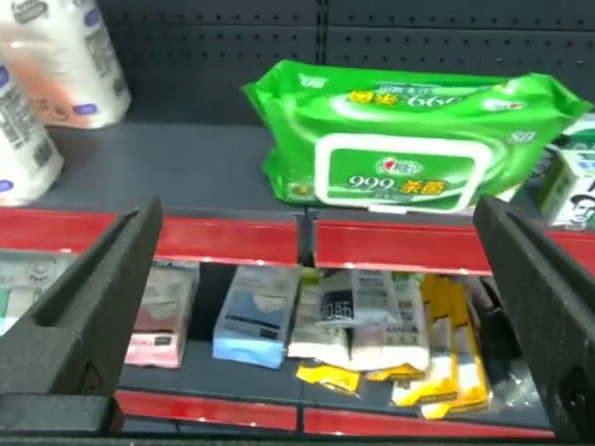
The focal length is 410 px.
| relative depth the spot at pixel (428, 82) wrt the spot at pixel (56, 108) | -126 mm |
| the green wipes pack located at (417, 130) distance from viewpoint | 273 mm |
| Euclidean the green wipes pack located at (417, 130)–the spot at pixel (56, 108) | 376 mm |
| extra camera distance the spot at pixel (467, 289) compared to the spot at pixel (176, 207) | 402 mm |
